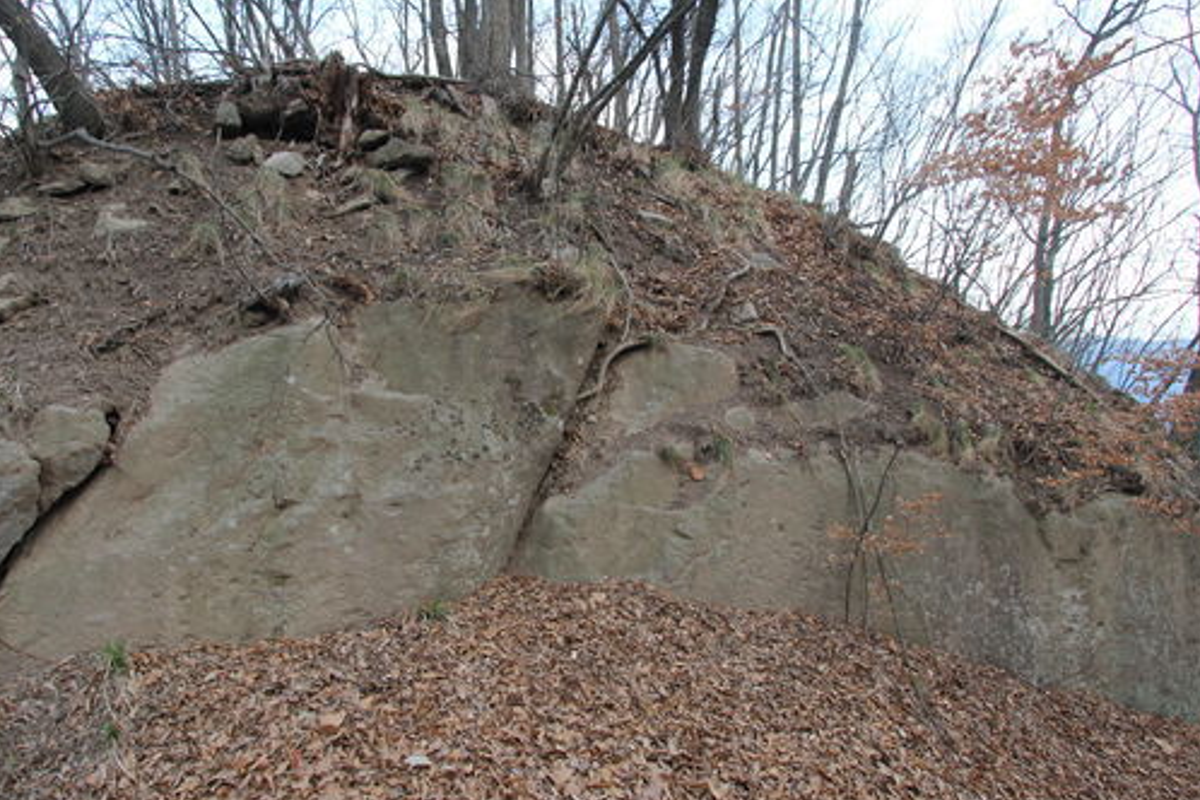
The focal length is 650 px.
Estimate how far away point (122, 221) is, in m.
4.410
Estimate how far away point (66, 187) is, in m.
4.633
